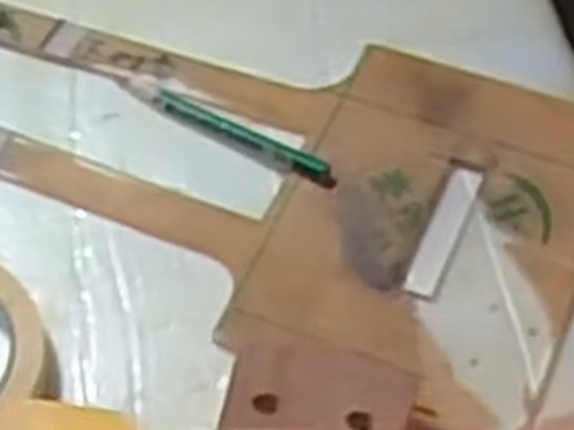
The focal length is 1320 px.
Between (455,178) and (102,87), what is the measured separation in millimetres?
157

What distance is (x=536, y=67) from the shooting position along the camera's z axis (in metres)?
0.592

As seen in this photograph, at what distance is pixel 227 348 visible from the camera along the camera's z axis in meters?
0.492

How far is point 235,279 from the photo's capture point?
0.509m

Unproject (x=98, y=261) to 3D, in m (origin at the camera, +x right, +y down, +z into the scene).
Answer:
(-0.074, 0.018, 0.516)

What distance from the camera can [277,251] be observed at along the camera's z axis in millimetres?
514

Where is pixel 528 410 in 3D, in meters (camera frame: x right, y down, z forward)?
(0.086, 0.070, 0.471)

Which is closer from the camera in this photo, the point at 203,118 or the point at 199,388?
the point at 199,388

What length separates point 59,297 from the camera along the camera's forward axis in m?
0.506

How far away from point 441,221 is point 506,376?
75mm

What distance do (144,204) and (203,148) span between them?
0.134 ft

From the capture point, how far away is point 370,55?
22.74 inches

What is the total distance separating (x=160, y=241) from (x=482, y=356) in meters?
0.134

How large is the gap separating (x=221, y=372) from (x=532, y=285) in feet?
0.405

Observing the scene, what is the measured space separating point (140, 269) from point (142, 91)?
0.095m

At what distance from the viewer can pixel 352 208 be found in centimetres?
52.9

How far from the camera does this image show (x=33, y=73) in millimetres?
585

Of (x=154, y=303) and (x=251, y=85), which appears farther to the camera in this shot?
(x=251, y=85)

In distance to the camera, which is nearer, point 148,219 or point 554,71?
point 148,219

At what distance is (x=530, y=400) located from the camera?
47.4 cm

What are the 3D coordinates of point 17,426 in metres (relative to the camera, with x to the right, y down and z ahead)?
(-0.063, 0.050, 0.306)
